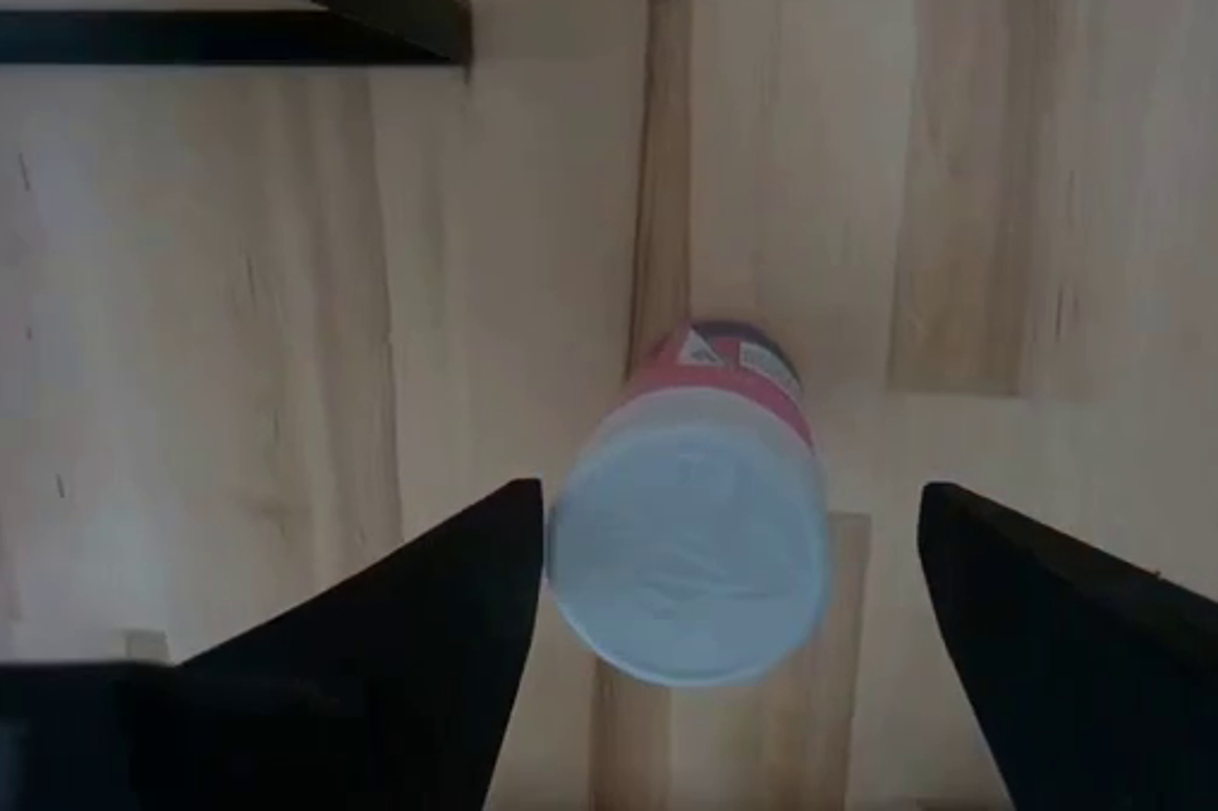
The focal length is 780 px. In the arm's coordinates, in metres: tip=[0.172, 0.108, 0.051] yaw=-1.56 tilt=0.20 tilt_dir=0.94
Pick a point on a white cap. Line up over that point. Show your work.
White cap: pixel (690, 532)
Going straight down, the gripper lands at: (749, 522)
Gap right in the image ≈ -0.007 m
Gap up in the image ≈ 0.004 m
Image right, in the arm's axes = (cos(yaw), sin(yaw)) = (cos(-1.56), sin(-1.56)) = (0.011, -1.000)
Image up, in the arm's axes = (-sin(yaw), cos(yaw)) = (1.000, 0.011)
Move = gap right · image right + gap up · image up = -0.007 · (0.011, -1.000) + 0.004 · (1.000, 0.011) = (0.004, 0.007) m
Target = tip + move = (0.172, 0.108) + (0.004, 0.007) = (0.176, 0.115) m
Length of the move = √(0.004² + 0.007²) = 0.008 m
Lined up to begin with (within 0.02 m)? 0.008 < 0.02, so yes
